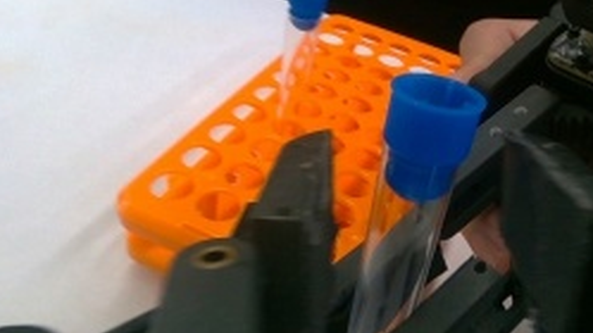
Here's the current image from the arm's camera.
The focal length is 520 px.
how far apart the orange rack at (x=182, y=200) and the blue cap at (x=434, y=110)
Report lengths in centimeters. 16.0 centimeters
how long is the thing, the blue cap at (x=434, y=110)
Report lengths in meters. 0.023 meters
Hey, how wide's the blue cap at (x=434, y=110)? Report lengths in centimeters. 1.5 centimeters
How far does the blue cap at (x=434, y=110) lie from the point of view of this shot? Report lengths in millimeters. 83 millimeters
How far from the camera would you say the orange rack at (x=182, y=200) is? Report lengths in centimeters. 21.5 centimeters
